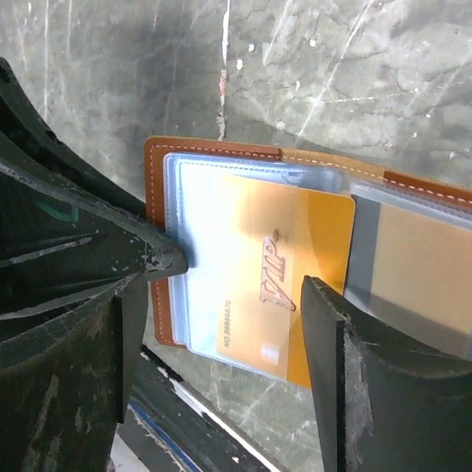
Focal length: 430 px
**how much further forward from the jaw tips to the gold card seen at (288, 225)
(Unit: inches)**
0.9 in

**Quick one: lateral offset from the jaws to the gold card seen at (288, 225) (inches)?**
0.9 in right

